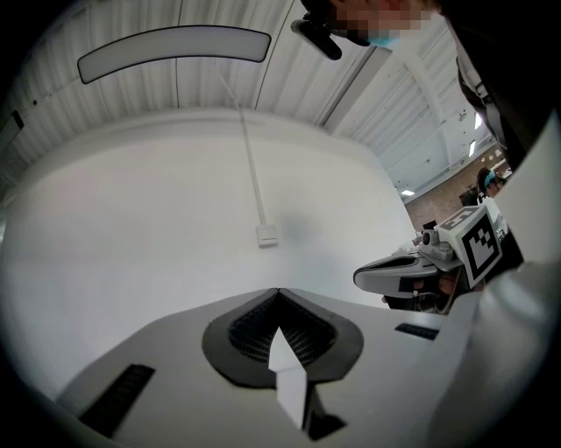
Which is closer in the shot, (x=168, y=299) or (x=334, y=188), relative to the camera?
(x=168, y=299)

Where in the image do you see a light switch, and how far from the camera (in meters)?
[267, 234], 0.531 meters

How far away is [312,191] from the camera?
2.585ft

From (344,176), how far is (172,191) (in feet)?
3.86

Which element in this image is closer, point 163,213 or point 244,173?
point 163,213

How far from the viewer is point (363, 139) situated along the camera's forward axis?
161.7 cm

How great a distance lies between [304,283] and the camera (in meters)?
0.54

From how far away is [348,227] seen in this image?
78.3cm

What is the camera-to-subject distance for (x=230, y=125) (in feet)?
2.62

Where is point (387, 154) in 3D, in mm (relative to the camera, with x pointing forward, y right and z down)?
(1990, 2110, -1381)

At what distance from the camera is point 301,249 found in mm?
604

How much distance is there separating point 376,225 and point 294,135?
1.01 metres

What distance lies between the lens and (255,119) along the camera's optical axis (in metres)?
0.93

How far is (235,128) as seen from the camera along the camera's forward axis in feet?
2.63

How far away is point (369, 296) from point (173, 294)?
3.177 feet

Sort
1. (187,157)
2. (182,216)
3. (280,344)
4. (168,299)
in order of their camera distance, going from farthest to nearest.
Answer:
(187,157)
(182,216)
(280,344)
(168,299)

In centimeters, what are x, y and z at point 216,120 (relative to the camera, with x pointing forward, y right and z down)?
(78.0, -46.9, -78.0)

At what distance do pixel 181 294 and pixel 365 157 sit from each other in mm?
2145
